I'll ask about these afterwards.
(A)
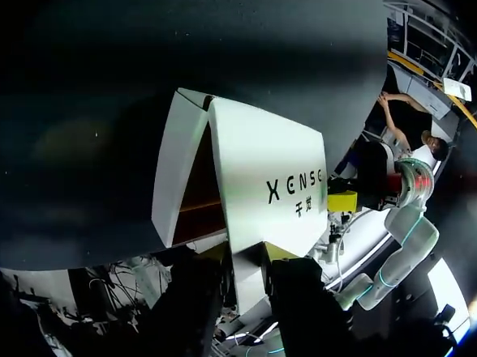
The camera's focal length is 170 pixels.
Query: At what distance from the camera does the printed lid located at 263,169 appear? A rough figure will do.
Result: 4 inches.
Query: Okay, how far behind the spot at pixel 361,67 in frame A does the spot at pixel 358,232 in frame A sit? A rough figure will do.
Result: 133 inches.
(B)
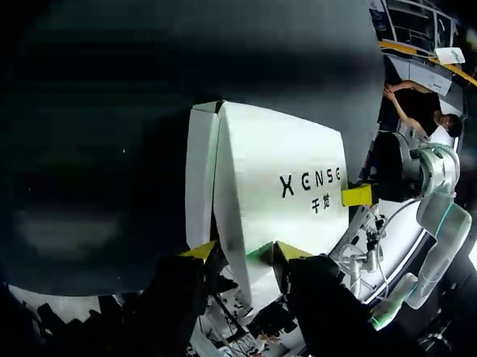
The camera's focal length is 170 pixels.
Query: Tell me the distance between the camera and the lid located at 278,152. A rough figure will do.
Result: 5 inches.
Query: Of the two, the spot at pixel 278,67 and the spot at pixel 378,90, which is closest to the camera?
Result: The spot at pixel 278,67.
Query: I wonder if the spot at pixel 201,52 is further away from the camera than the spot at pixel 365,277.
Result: No.
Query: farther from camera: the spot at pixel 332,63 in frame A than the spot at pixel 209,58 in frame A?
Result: Yes.
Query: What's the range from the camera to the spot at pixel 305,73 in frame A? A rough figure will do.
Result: 7 inches.
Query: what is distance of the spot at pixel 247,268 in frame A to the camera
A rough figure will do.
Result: 4 inches.
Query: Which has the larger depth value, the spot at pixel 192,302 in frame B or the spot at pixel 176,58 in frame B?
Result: The spot at pixel 176,58 in frame B.
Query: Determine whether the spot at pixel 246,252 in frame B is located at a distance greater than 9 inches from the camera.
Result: No.
